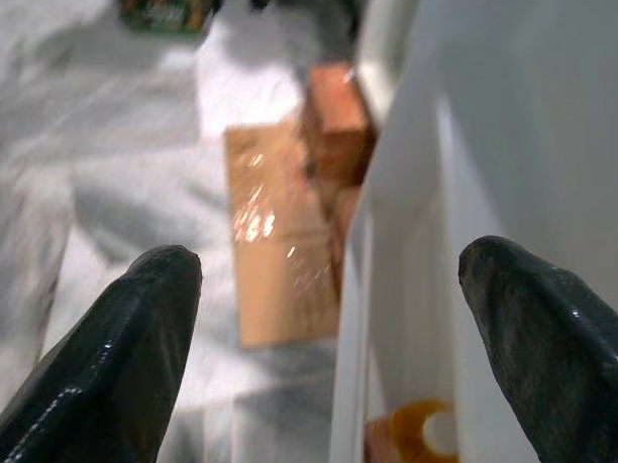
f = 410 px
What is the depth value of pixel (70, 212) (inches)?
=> I'd say 36.1 inches.
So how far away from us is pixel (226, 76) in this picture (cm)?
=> Close to 117.4 centimeters.
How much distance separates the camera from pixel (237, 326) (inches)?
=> Maybe 32.1 inches.
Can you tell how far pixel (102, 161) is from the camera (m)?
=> The depth is 0.989 meters.
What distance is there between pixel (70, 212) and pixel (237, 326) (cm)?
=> Roughly 47.5 centimeters.
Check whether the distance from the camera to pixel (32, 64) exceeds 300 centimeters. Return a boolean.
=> false
